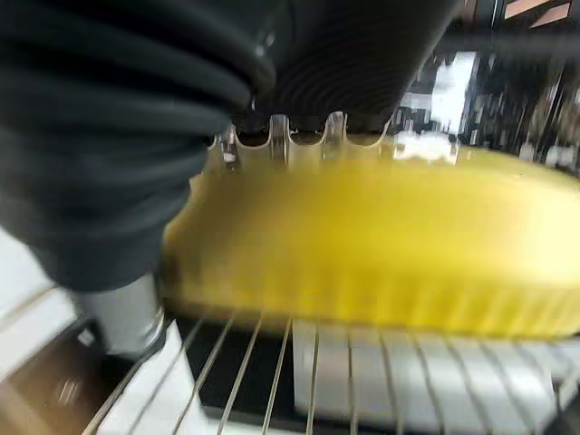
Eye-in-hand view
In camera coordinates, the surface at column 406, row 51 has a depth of 10.5 cm.
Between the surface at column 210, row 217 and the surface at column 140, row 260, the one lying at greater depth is the surface at column 210, row 217.
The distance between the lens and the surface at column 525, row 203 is 12.6 cm.
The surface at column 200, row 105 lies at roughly 7.8 cm from the camera.
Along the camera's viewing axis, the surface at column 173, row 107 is 6.7 cm out.
